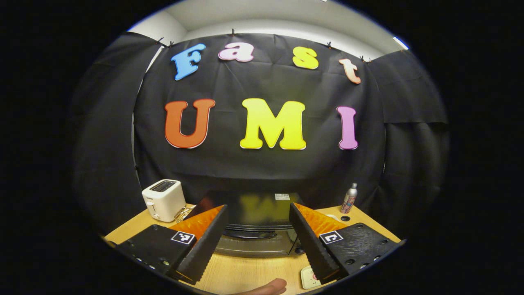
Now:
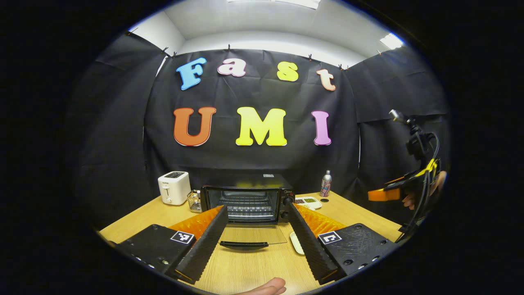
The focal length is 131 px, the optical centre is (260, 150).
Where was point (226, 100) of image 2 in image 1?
[229, 90]
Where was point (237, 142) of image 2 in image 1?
[242, 144]
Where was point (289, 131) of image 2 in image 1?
[308, 130]
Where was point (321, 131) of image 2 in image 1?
[347, 131]
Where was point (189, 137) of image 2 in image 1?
[183, 137]
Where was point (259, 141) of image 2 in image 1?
[271, 144]
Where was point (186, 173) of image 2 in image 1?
[177, 183]
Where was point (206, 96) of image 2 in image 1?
[204, 86]
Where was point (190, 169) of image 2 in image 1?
[184, 176]
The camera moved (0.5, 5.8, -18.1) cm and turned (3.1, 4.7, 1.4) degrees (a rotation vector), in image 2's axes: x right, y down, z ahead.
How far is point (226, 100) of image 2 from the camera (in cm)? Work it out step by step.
Match in image 1: (229, 90)
Lens distortion: too large to triangulate
Depth ≈ 77.4 cm
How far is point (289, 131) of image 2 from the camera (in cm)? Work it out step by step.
Match in image 1: (308, 130)
Lens distortion: small
Without the rotation = (308, 130) rotated by (-3.1, -4.7, -1.4) degrees = (295, 137)
Shift in x = 295 - 289 = 6 px, too small to triangulate
Depth ≈ 80.7 cm
